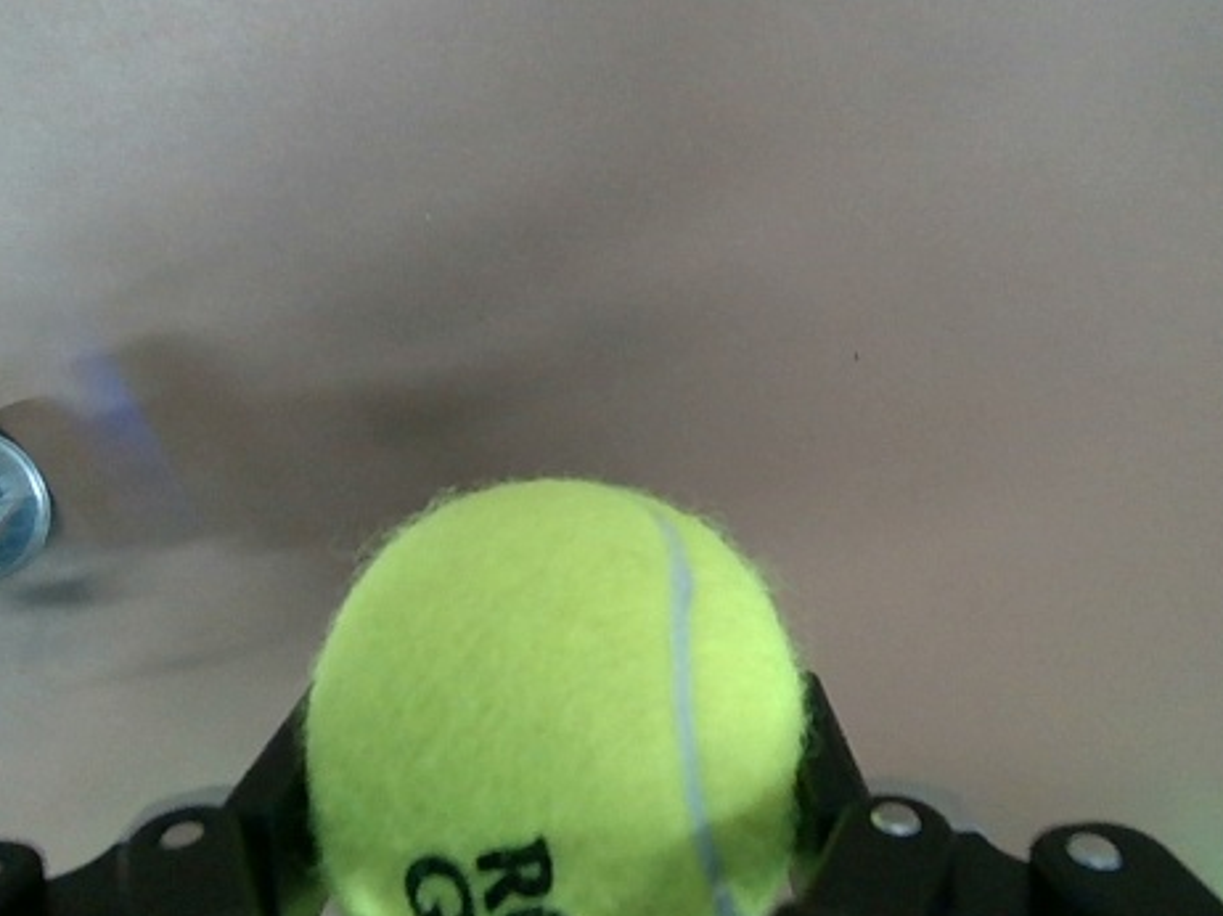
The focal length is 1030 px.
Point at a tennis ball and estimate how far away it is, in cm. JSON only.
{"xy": [554, 721], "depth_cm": 10.6}
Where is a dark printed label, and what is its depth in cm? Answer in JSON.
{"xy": [488, 912], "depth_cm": 10.3}
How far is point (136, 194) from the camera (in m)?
0.421
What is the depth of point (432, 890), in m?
0.104
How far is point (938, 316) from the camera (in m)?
0.396
